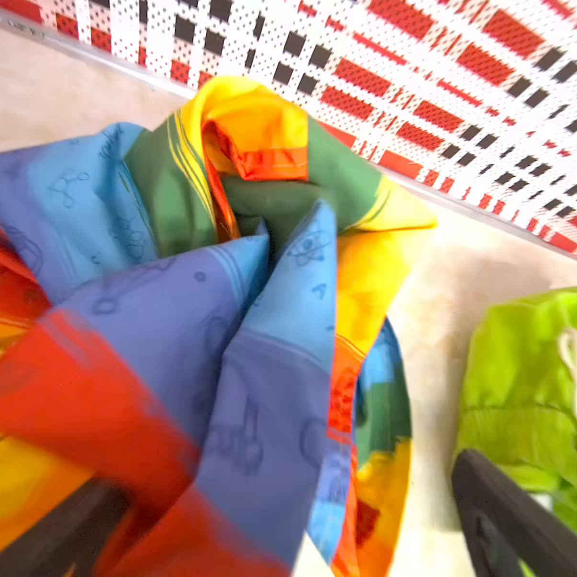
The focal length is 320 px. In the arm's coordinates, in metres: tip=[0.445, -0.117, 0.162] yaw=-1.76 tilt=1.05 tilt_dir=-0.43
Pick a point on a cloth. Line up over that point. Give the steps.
Cloth: pixel (119, 301)
Where the gripper would land: (294, 472)
Offset right in the image ≈ -0.060 m
Offset up in the image ≈ 0.051 m
Image right, in the arm's axes = (cos(yaw), sin(yaw)) = (cos(-1.76), sin(-1.76)) = (-0.188, -0.982)
Image up, in the arm's axes = (-sin(yaw), cos(yaw)) = (0.982, -0.188)
Move = offset right × image right + offset up × image up = -0.060 × (-0.188, -0.982) + 0.051 × (0.982, -0.188) = (0.061, 0.049) m
New position = tip + move = (0.445, -0.117) + (0.061, 0.049) = (0.506, -0.068) m
Distance to move = √(0.061² + 0.049²) = 0.078 m
Lined up before the move (within 0.02 m)? 0.078 ≥ 0.02, so no
